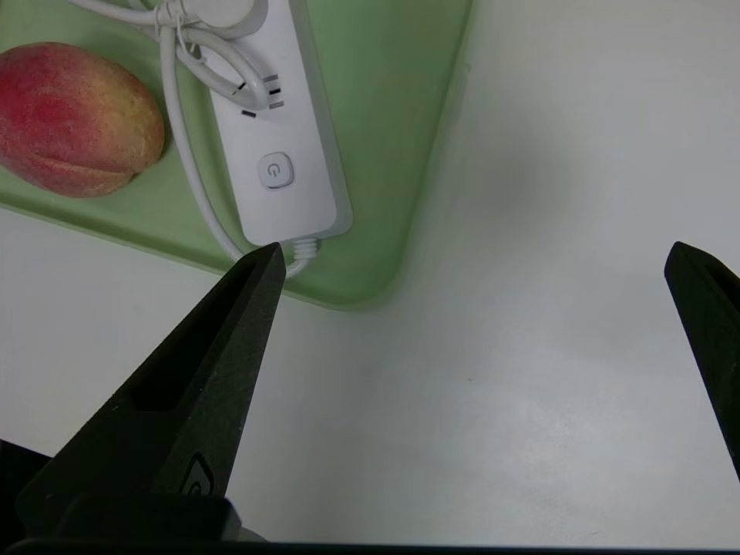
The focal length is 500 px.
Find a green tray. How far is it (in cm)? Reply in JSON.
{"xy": [390, 41], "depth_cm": 25.8}
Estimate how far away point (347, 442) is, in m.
0.277
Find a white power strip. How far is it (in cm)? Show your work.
Location: (280, 143)
Edges: (254, 33), (299, 237)
Apparent size = sqrt((299 - 254)^2 + (237 - 33)^2) = 209 px
Real size ≈ 9.8 cm
Depth = focal length * real size / apparent size = 500 * 9.8 / 209 = 23.4 cm
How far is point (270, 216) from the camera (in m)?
0.240
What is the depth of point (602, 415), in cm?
25.9
